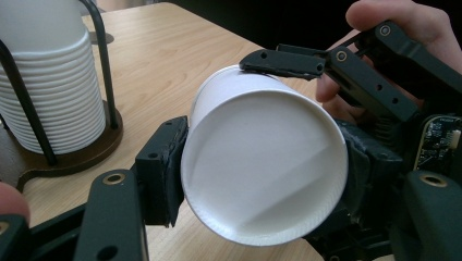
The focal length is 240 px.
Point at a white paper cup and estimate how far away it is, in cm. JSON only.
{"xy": [265, 159], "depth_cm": 8.1}
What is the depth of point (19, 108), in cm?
17.3
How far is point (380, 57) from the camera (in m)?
0.114
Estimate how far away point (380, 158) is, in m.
0.069
